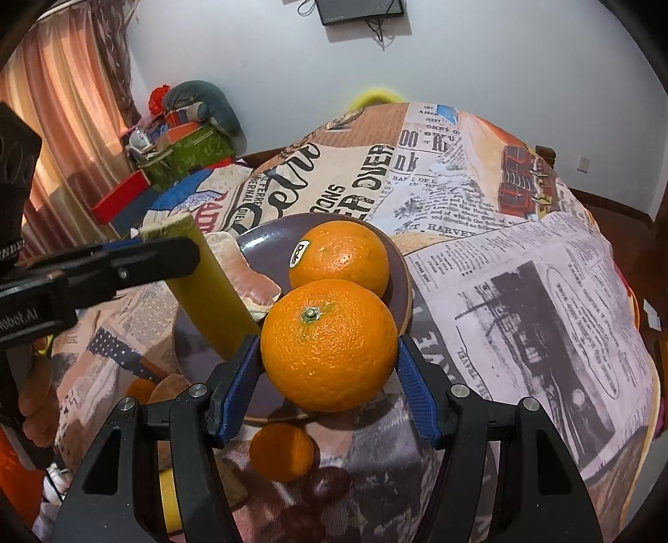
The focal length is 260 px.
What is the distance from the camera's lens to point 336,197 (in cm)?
32.4

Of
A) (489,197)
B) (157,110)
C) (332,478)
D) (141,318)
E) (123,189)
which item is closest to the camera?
(332,478)

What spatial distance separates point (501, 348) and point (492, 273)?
0.066 metres

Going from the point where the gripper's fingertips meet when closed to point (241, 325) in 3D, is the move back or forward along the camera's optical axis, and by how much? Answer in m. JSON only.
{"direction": "forward", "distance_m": 0.019}

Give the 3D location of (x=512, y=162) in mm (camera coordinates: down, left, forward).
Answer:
(-189, -306, 312)

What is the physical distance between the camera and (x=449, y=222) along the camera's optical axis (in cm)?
23.0

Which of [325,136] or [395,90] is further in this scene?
[395,90]

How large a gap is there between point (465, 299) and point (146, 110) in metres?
2.350

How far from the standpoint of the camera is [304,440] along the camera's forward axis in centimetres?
11.2

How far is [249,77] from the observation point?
1133mm

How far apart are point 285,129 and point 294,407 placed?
1.584 m

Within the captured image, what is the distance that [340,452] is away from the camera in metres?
0.118

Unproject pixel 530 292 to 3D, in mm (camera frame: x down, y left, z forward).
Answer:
(12, -160, 156)

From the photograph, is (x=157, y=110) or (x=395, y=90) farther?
(x=157, y=110)

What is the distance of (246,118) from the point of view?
4.455 ft

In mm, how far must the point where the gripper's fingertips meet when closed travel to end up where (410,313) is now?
62

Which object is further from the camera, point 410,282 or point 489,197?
point 489,197

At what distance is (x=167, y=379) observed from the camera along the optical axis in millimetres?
139

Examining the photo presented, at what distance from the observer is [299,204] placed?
321 millimetres

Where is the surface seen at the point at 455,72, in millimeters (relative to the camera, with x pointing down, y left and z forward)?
(-980, -617, 825)

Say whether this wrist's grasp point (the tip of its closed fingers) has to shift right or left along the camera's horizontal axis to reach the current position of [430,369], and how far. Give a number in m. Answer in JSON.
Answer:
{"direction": "right", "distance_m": 0.037}

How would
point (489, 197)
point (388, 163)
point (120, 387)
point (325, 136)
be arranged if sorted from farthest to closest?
point (325, 136)
point (388, 163)
point (489, 197)
point (120, 387)

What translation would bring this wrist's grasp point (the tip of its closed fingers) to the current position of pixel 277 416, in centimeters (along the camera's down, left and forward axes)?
(4.3, 2.9, 0.1)

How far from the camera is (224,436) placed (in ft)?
0.202

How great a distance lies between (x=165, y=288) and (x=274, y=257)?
13.1 centimetres

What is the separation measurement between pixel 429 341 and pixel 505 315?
0.203 ft

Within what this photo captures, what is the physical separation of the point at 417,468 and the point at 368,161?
38.2 cm
